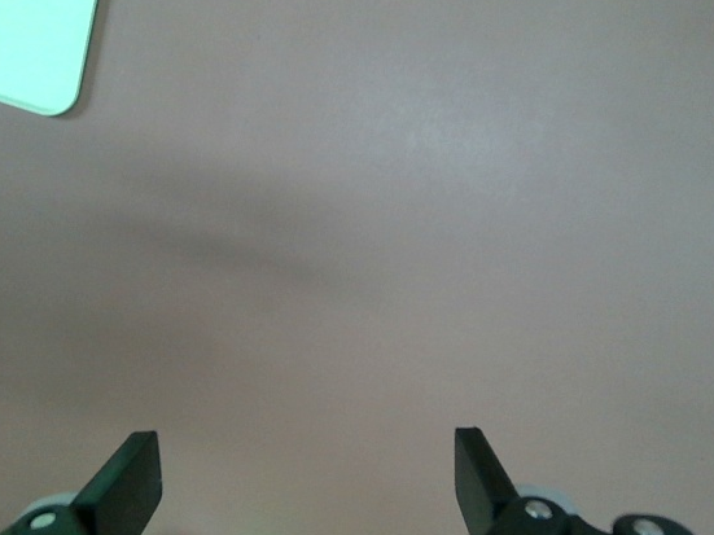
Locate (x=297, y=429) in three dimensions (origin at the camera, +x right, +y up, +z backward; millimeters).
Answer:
(-75, -202, -628)

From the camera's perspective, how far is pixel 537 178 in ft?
1.840

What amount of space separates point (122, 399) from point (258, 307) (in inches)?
8.28

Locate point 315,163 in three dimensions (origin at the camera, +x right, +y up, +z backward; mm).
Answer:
(-46, 116, -555)

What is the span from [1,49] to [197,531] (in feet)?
2.047

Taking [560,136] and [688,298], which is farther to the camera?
[688,298]

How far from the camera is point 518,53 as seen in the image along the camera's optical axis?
534 millimetres

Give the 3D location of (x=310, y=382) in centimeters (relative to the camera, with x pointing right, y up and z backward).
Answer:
(-5.7, -14.0, -61.3)

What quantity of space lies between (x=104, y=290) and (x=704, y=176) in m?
0.696

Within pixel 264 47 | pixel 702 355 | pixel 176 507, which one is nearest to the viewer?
pixel 264 47

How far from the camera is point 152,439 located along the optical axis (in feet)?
0.503

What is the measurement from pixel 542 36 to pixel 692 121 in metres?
0.189

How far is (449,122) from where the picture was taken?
549 millimetres

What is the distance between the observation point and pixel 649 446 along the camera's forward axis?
2.074ft

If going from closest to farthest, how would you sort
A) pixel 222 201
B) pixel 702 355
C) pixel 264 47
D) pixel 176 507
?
pixel 264 47
pixel 222 201
pixel 702 355
pixel 176 507

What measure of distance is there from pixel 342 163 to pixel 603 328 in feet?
1.190

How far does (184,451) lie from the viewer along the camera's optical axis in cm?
63.1

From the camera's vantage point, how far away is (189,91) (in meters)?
0.533

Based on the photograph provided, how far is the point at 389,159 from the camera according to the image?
0.557 m

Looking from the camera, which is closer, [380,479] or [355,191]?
[355,191]

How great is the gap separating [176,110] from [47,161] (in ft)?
0.524

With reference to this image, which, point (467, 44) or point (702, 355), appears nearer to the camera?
point (467, 44)

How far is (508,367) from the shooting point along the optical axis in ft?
2.004
